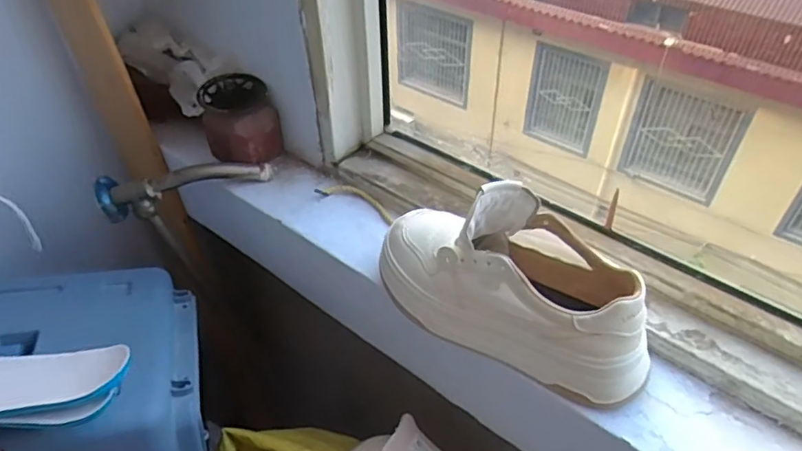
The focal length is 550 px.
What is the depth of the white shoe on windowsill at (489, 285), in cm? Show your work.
Edges: (384, 237), (650, 357)
True span ~ 24.6 cm
Span in pixels = sqrt((650 - 384)**2 + (357 - 237)**2) = 292 px
Distance from the camera = focal length * true span / span in pixels = 550 * 24.6 / 292 = 46.3 cm
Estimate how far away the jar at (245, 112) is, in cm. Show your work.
Edges: (239, 72), (239, 162)
True span ~ 11.0 cm
Span in pixels = 162 - 72 = 90 px
Distance from the camera = focal length * true span / span in pixels = 550 * 11.0 / 90 = 67.2 cm
